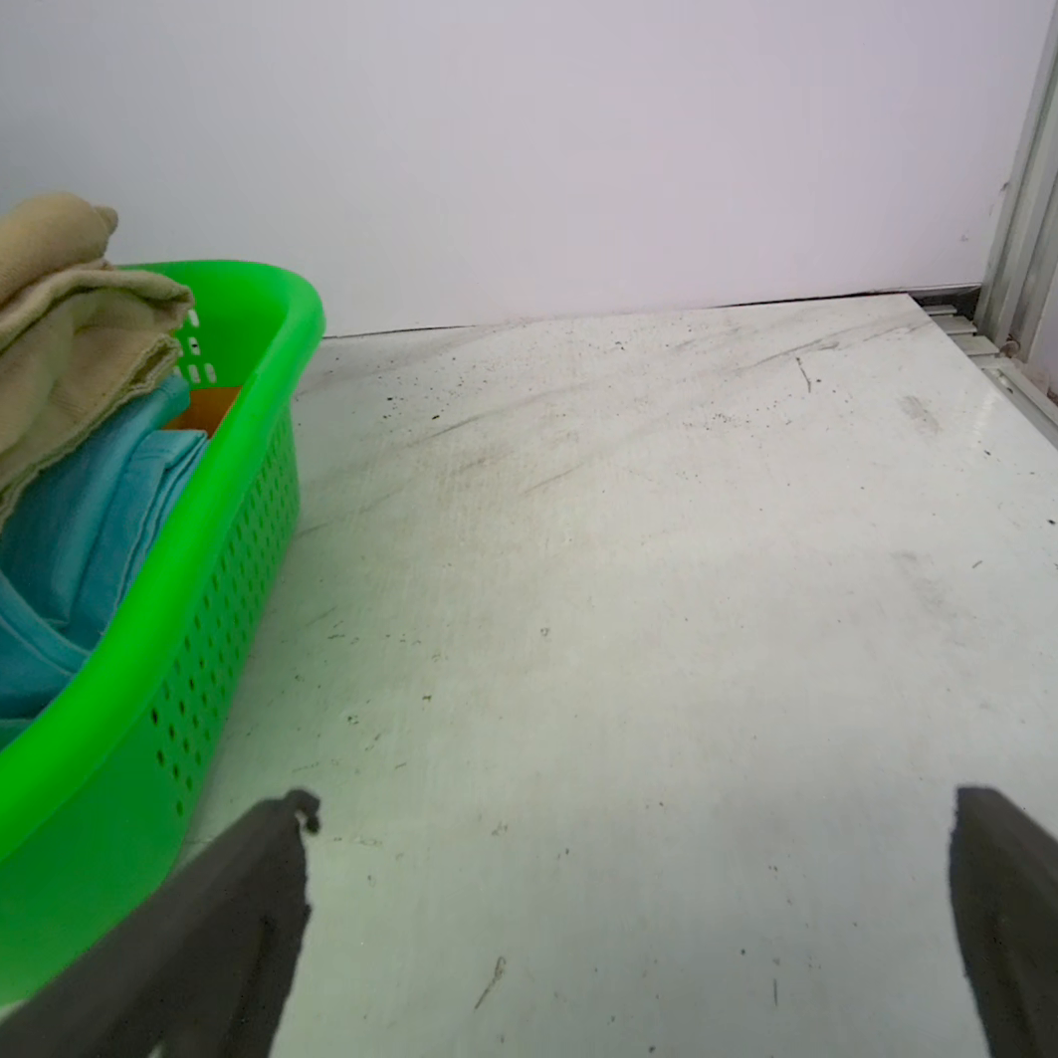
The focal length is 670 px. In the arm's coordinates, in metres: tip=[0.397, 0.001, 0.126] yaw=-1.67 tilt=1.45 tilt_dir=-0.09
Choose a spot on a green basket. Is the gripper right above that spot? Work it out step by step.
Green basket: at (116, 786)
Going straight down, the gripper lands: below the picture
Offset right in the picture ≈ -0.125 m
Offset up in the picture ≈ 0.042 m
Picture right, in the arm's axes = (cos(yaw), sin(yaw)) = (cos(-1.67), sin(-1.67)) = (-0.099, -0.995)
Picture up, in the arm's axes = (-sin(yaw), cos(yaw)) = (0.995, -0.099)
Move = offset right * picture right + offset up * picture up = -0.125 * (-0.099, -0.995) + 0.042 * (0.995, -0.099) = (0.054, 0.120) m
Goal = tip + move = (0.397, 0.001) + (0.054, 0.120) = (0.451, 0.121) m
Length of the move = sqrt(0.054^2 + 0.120^2) = 0.132 m
Lined up (within 0.02 m)? 0.132 >= 0.02, so no
